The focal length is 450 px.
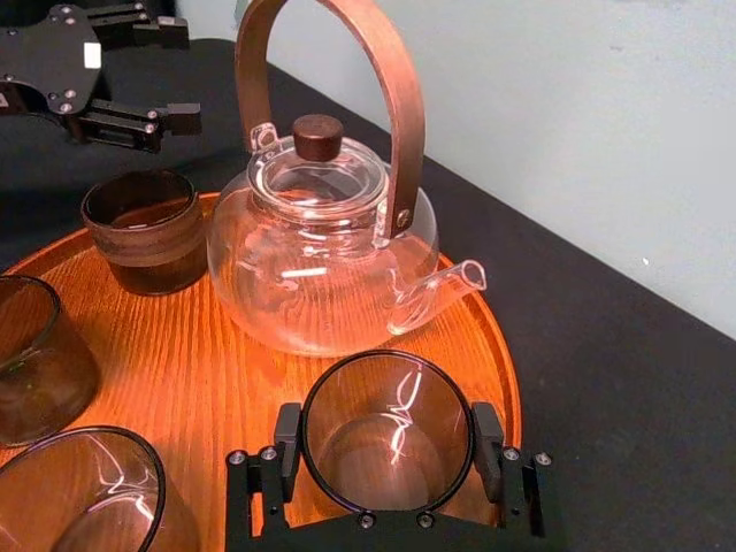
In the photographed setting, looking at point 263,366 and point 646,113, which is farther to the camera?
point 646,113

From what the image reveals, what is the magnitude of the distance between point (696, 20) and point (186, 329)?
35.6 centimetres

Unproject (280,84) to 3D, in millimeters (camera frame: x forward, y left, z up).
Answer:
(616, 124, 271)

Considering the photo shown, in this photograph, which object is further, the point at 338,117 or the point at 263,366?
the point at 338,117

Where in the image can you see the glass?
(388, 429)

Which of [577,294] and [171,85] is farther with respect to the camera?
[171,85]

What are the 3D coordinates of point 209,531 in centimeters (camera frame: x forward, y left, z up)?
(20.4, 7.3, -11.3)

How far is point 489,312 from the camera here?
0.957 ft

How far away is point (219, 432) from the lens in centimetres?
24.0

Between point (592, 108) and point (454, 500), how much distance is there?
282 mm

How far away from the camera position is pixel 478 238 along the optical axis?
14.92 inches

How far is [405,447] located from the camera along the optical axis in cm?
20.2

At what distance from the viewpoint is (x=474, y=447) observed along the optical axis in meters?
0.169

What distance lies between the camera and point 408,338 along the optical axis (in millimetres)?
292

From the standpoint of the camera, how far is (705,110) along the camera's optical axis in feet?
0.894

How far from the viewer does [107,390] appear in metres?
0.255

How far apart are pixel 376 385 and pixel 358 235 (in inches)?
3.08

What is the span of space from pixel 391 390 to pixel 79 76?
0.250 metres
